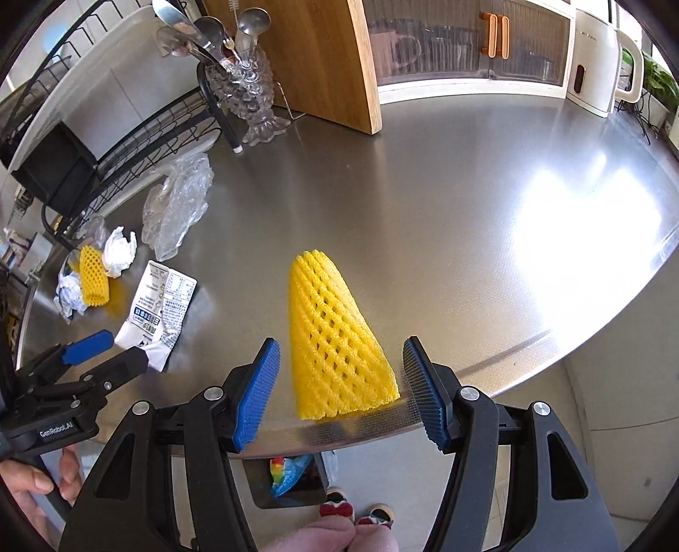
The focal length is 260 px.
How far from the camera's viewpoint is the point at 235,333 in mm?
171

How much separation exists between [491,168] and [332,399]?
0.23 m

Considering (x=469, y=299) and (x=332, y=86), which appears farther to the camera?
(x=332, y=86)

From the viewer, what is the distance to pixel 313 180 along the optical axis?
0.753 feet

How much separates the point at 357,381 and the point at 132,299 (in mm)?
249

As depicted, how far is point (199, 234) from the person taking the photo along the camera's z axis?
0.753ft

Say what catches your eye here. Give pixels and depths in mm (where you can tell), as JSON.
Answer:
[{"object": "wooden cutting board", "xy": [322, 55], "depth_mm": 190}, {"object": "small bin", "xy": [288, 480], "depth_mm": 544}, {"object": "potted plant", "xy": [658, 81]}, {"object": "steel counter", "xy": [445, 204], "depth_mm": 189}, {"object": "white kettle", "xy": [599, 55]}, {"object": "net", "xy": [335, 339]}]

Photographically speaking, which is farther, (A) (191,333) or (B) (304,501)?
(B) (304,501)

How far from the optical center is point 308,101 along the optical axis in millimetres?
275

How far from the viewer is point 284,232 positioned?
0.20 m

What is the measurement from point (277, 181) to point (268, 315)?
0.14 m

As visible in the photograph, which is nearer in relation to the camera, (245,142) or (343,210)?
(343,210)

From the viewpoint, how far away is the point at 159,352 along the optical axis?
6.35 inches

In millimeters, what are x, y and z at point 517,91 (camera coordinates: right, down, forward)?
(296, -311, 267)

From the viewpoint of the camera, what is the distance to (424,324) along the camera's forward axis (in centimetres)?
14.9

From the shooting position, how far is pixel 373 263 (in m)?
0.18

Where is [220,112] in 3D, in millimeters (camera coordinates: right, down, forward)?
(-140, -196, 237)

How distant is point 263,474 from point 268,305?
2.167 feet
